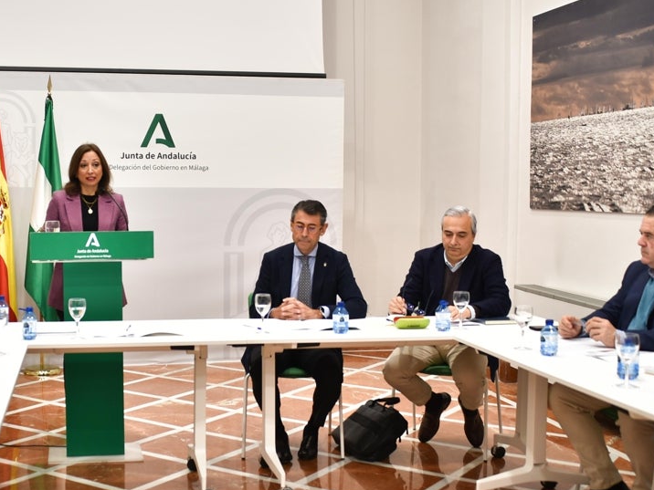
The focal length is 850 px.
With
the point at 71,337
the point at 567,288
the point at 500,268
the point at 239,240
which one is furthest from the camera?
the point at 239,240

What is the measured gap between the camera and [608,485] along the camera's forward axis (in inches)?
149

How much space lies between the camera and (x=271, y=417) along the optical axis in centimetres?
409

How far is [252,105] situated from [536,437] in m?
3.99

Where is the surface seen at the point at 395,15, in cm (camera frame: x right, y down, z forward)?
(67, -225, 825)

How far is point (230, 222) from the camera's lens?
7102 millimetres

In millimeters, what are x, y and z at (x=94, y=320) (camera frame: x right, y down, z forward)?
(-1189, 388, 4282)

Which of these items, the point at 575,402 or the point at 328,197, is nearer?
the point at 575,402

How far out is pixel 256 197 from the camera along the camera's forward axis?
7.11 meters

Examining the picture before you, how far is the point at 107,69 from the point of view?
685 centimetres

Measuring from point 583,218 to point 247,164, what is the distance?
8.98 feet

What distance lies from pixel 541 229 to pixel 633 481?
8.52 feet

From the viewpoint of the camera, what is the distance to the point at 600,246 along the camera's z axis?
18.6ft

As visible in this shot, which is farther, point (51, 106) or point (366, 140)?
point (366, 140)

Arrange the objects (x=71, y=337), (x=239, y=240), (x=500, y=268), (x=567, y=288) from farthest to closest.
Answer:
(x=239, y=240) > (x=567, y=288) > (x=500, y=268) > (x=71, y=337)

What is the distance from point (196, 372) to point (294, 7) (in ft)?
13.6

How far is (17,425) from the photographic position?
5.06m

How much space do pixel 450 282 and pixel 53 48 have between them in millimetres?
3948

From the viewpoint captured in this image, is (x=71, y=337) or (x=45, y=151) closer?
(x=71, y=337)

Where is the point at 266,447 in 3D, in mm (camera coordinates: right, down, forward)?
(-296, 979, 4113)

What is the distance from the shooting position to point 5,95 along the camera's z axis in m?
6.54

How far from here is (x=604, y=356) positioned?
3.56 m

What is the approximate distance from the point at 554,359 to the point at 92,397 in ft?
7.55
